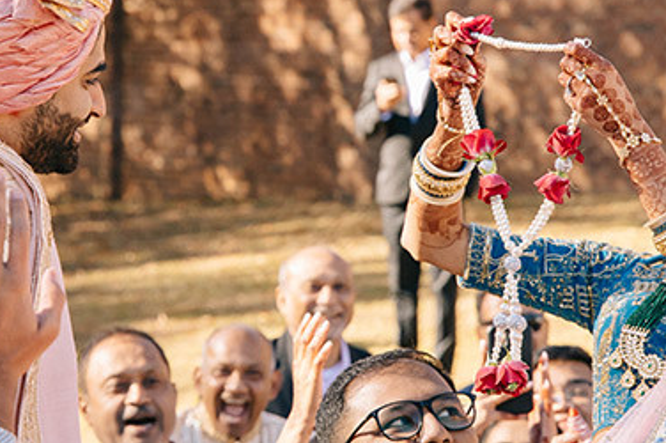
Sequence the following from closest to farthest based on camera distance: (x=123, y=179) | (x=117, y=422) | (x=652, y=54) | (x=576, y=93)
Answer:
(x=576, y=93)
(x=117, y=422)
(x=652, y=54)
(x=123, y=179)

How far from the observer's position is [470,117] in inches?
131

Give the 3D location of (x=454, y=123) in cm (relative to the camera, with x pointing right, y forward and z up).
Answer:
(25, 336, 20)

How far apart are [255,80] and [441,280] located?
767 centimetres

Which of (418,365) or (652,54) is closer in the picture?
(418,365)

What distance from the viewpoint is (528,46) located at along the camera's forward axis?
3.42m

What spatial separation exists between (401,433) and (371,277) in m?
8.76

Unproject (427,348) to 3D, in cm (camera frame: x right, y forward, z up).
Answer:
(56, 960, -75)

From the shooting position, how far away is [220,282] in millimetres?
12679

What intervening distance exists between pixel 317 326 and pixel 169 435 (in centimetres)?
111

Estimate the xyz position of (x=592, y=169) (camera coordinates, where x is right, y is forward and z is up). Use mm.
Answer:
(2272, 14379, 460)

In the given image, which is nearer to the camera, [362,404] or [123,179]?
[362,404]

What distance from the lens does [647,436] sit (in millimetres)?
3155

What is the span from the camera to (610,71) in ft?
10.4

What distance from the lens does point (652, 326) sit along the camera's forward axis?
10.9 ft

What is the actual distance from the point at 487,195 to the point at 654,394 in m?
0.60

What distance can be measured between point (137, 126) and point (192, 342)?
621 centimetres

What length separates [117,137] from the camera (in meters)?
16.8

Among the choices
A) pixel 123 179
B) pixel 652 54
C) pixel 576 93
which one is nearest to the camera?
pixel 576 93

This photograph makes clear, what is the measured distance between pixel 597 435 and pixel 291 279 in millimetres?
2984

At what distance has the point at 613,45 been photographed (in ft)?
47.0

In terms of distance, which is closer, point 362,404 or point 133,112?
point 362,404

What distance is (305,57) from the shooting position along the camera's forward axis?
1573 centimetres
